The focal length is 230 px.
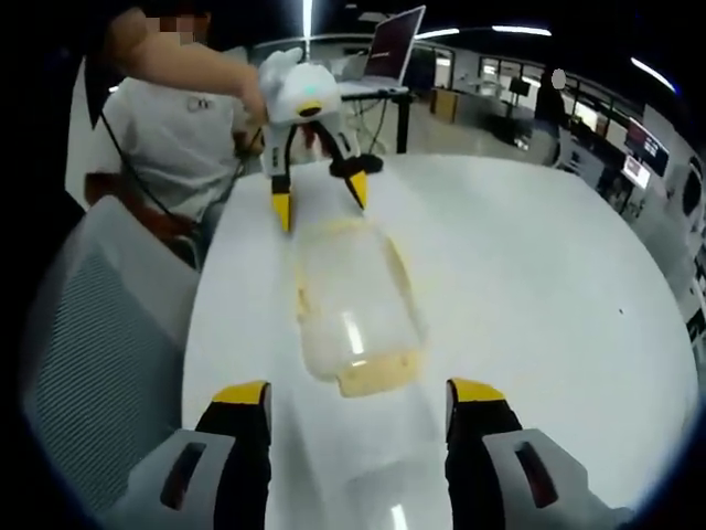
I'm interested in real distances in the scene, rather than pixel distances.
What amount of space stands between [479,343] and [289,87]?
0.293 meters

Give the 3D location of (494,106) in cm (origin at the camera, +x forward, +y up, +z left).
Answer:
(289.4, 300.8, -249.8)

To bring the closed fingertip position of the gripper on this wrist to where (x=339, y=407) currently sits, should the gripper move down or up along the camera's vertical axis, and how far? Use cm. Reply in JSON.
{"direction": "down", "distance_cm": 4.8}

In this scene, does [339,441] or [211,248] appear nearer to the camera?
[339,441]

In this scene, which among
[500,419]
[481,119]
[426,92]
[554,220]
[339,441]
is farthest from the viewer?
[426,92]

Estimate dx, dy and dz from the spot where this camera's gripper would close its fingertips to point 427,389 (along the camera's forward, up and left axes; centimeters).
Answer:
(3.7, -3.8, -4.5)

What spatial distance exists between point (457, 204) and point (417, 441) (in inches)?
12.85

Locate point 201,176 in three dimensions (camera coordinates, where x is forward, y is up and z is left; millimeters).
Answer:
(488, 258, 419)

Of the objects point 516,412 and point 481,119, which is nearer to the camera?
point 516,412

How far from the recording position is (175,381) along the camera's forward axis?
0.168 meters

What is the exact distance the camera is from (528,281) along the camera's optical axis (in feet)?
0.764

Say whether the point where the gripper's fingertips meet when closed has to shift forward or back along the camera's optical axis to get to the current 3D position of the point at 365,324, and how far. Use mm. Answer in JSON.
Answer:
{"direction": "forward", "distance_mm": 78}

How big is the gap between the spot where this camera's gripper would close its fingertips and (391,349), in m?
0.064

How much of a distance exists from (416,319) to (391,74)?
56.1 centimetres

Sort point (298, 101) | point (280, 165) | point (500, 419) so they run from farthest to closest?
1. point (280, 165)
2. point (298, 101)
3. point (500, 419)

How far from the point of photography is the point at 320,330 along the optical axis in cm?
20.2

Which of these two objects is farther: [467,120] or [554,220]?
[467,120]

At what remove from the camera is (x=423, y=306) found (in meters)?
0.217

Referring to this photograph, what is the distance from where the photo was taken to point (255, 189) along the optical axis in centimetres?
38.0

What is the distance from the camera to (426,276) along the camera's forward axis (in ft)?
0.791

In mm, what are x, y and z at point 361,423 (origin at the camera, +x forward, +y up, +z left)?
(149, -113, -3)

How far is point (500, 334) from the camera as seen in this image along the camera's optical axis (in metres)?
0.192

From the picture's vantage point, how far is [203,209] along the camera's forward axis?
1.650 ft

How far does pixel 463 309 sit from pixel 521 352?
7.6 centimetres

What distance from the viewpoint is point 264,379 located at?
0.171 metres

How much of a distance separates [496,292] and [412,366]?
131 millimetres

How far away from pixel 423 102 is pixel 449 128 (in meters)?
1.351
